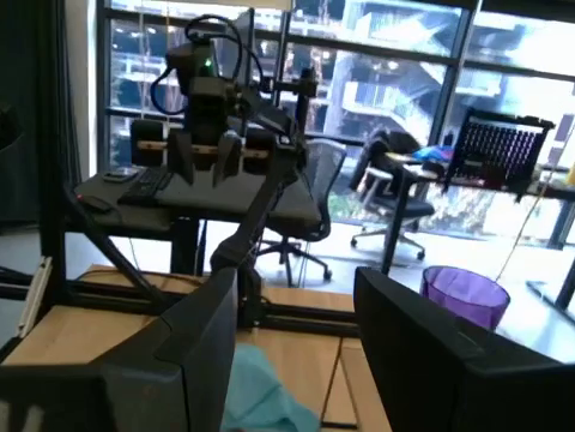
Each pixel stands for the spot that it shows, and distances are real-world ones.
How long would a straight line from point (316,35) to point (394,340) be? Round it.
About 379 centimeters
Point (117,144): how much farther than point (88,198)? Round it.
About 257 centimeters
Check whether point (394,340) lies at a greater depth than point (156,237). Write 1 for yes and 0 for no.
0
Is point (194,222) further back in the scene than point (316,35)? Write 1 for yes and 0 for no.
0
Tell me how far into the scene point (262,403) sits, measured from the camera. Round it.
About 60 centimeters
